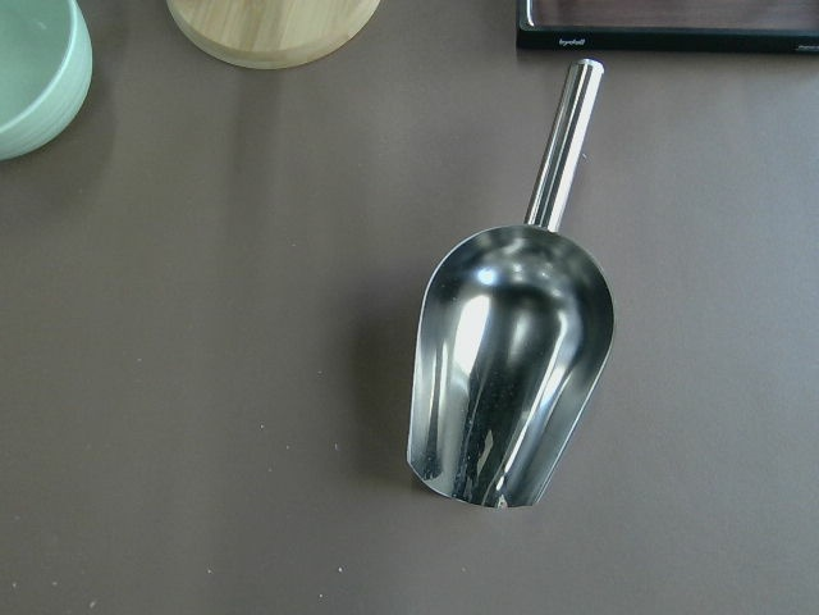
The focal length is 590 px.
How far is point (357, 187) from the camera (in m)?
0.36
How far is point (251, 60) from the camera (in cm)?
37.7
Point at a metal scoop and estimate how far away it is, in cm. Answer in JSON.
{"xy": [516, 327], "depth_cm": 31.4}
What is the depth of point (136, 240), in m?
0.36
